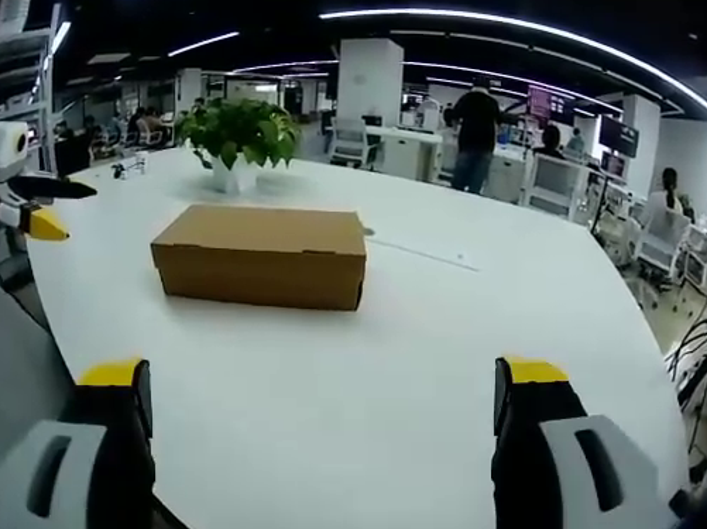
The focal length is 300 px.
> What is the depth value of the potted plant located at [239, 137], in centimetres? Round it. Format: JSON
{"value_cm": 71}
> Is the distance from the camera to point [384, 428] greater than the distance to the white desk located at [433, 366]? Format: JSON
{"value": false}
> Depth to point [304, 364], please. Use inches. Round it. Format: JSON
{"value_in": 13}
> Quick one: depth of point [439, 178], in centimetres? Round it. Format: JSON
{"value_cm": 310}
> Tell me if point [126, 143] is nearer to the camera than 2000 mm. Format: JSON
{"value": false}
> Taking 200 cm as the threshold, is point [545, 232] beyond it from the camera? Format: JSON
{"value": false}
